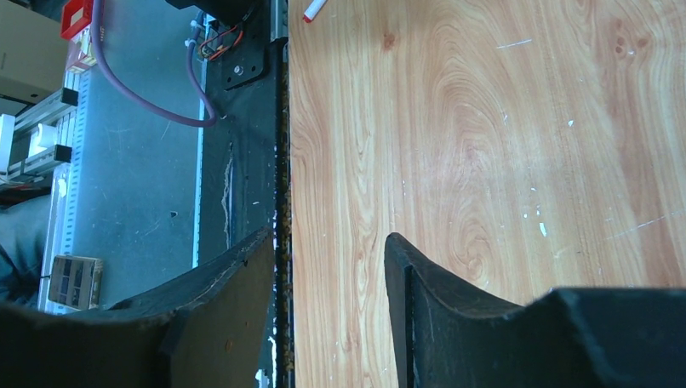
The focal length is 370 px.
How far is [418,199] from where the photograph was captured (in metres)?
0.283

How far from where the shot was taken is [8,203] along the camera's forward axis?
84.4 centimetres

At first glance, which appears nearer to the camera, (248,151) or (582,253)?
(582,253)

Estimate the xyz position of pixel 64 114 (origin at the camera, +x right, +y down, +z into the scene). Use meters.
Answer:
(-0.542, -0.155, 0.702)

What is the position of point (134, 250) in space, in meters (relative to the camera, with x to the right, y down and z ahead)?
(-0.286, 0.078, 0.497)

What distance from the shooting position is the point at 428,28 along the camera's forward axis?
0.981 feet

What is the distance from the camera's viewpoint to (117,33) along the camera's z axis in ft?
2.057

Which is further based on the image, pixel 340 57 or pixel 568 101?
pixel 340 57

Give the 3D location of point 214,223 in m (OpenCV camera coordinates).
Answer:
(-0.145, 0.033, 0.409)

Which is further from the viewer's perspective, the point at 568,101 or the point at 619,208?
the point at 568,101

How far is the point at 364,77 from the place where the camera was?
0.328 m

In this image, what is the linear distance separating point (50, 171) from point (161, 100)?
1.206 ft

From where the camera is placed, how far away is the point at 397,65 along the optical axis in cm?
31.0

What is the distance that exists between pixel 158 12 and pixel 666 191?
25.33 inches

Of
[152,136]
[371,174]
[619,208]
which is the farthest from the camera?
[152,136]

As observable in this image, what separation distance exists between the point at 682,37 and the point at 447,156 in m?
0.147

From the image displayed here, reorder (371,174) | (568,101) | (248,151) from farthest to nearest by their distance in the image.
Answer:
(248,151) > (371,174) > (568,101)

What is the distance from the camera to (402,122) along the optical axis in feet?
0.984

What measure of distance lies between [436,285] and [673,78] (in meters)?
0.223

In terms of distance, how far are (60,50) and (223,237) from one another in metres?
3.559

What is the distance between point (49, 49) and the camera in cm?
288.2

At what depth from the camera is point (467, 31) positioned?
28.0cm

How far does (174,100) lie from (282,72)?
190 mm
